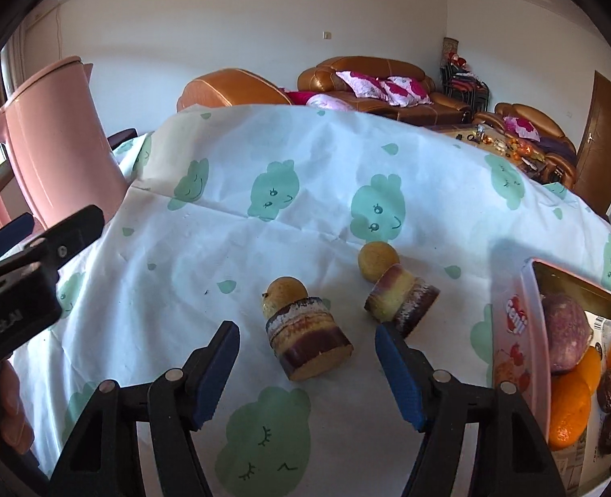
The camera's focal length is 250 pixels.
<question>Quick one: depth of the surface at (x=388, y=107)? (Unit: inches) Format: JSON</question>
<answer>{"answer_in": 70.0}</answer>
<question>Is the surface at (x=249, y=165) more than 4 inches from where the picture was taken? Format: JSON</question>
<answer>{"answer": true}</answer>
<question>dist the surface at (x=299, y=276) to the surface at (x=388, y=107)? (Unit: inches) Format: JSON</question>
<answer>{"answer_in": 84.2}</answer>
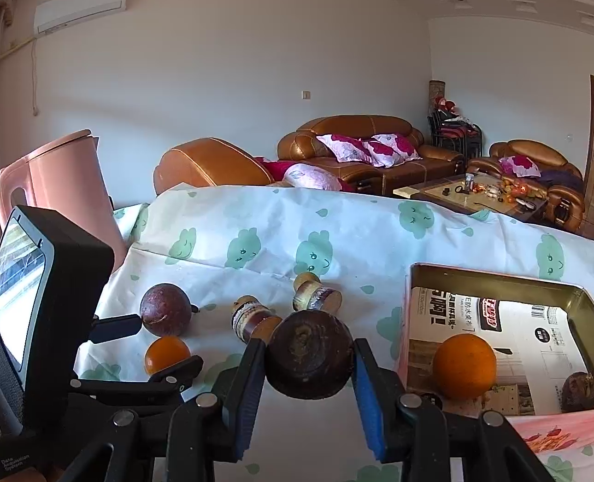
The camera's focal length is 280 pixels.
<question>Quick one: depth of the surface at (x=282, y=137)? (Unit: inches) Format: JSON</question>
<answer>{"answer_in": 105.5}</answer>
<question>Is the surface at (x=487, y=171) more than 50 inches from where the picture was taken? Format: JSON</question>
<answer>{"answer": true}</answer>
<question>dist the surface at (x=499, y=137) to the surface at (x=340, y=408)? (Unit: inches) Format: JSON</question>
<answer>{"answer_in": 174.9}</answer>
